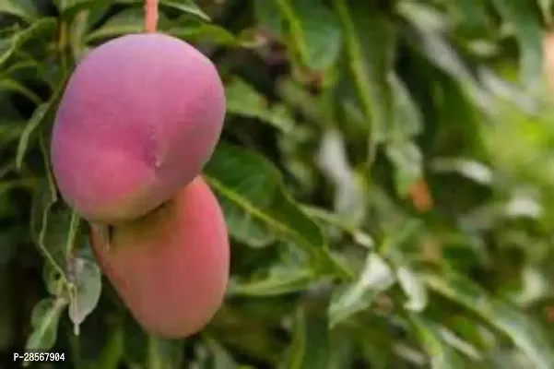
From the image, the width of the green leaf at <260, 196> is estimated at 5 cm.
The span of the mango at <135, 125> from edge to edge is 8 cm.
